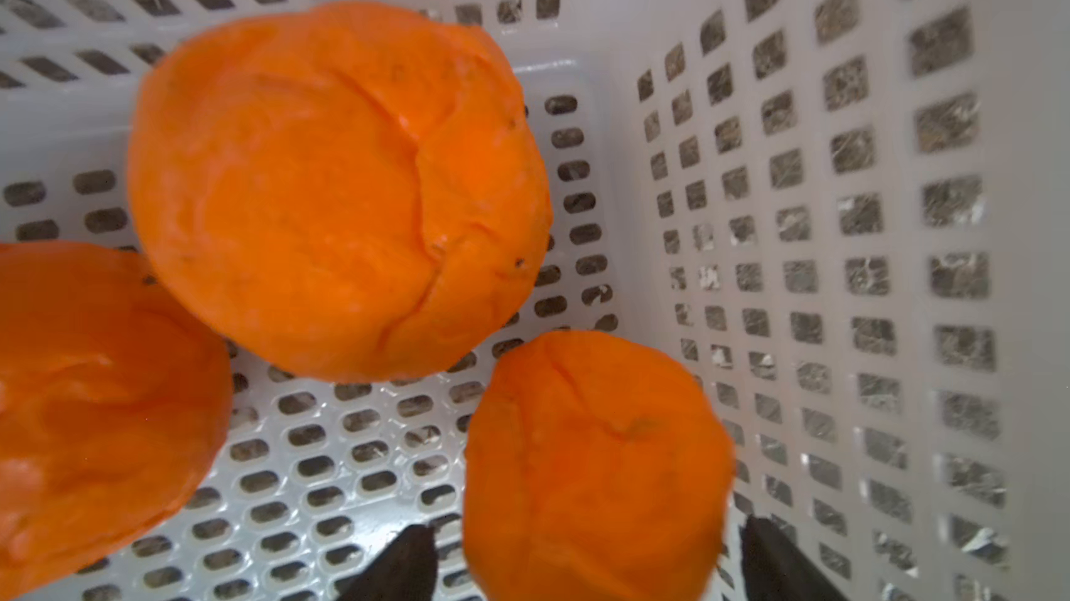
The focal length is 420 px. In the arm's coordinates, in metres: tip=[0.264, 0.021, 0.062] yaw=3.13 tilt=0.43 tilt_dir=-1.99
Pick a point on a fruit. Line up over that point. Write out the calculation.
Fruit: at (107, 367)
Going straight down, the gripper lands at: (591, 544)
Error right in the picture ≈ -0.088 m
Error up in the picture ≈ 0.041 m
Picture right, in the arm's axes = (cos(yaw), sin(yaw)) = (cos(3.13), sin(3.13)) = (-1.000, 0.012)
Picture up, in the arm's axes = (-sin(yaw), cos(yaw)) = (-0.012, -1.000)
Move = error right × picture right + error up × picture up = -0.088 × (-1.000, 0.012) + 0.041 × (-0.012, -1.000) = (0.088, -0.042) m
Target = tip + move = (0.264, 0.021) + (0.088, -0.042) = (0.352, -0.021) m
Distance to move = √(0.088² + (-0.042)²) = 0.098 m
Already lined up (within 0.02 m)? 0.098 ≥ 0.02, so no
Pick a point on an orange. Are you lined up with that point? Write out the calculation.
Orange: at (600, 446)
Going straight down, the gripper lands at: (591, 544)
Error right in the picture ≈ 0.001 m
Error up in the picture ≈ 0.025 m
Picture right, in the arm's axes = (cos(yaw), sin(yaw)) = (cos(3.13), sin(3.13)) = (-1.000, 0.012)
Picture up, in the arm's axes = (-sin(yaw), cos(yaw)) = (-0.012, -1.000)
Move = error right × picture right + error up × picture up = 0.001 × (-1.000, 0.012) + 0.025 × (-0.012, -1.000) = (-0.001, -0.025) m
Target = tip + move = (0.264, 0.021) + (-0.001, -0.025) = (0.263, -0.004) m
Distance to move = √((-0.001)² + (-0.025)²) = 0.025 m
Lined up (within 0.02 m)? 0.025 ≥ 0.02, so no
